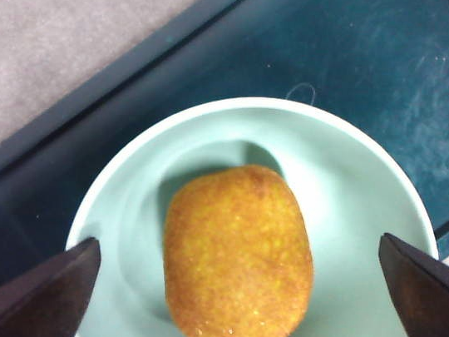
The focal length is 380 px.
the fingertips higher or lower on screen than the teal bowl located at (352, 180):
lower
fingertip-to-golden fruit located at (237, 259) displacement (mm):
2 to the left / 8 down / 4 forward
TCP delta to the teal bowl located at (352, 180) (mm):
45 to the right / 5 up / 40 forward
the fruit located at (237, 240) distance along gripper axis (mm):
7
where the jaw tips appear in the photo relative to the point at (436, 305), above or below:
above
